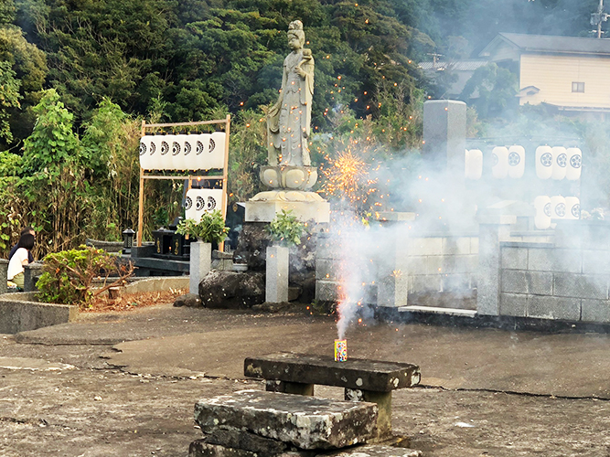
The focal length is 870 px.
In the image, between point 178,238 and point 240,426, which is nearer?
point 240,426

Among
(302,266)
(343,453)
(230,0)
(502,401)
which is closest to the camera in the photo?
(343,453)

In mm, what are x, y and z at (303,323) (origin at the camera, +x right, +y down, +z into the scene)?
(-23, 1200, 11039)

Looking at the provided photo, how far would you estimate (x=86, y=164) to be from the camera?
914 inches

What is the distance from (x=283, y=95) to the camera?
1435 centimetres

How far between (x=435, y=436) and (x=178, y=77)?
28930 millimetres

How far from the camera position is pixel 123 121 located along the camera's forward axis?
26036 mm

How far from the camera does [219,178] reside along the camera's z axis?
702 inches

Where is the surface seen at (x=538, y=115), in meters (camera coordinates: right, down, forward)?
(9.12, -4.42, 34.03)

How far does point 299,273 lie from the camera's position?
12.7 m

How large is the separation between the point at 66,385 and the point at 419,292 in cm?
557

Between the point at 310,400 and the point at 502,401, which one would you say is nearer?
the point at 310,400

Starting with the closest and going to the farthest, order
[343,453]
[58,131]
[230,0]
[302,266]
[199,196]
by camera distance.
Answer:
[343,453] < [302,266] < [199,196] < [58,131] < [230,0]

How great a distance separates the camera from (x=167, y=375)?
794 centimetres

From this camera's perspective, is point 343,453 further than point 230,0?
No

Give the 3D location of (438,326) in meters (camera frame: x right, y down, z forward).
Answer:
(1.59, 1.17, 10.35)

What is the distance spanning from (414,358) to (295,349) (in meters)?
1.27

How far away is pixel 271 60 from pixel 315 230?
2024 centimetres

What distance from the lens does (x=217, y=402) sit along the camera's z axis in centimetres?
486

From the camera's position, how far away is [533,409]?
6466 mm

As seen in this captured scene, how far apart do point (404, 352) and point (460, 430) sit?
9.76 feet

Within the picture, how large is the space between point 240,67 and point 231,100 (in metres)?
1.29

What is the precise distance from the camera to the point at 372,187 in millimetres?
19479
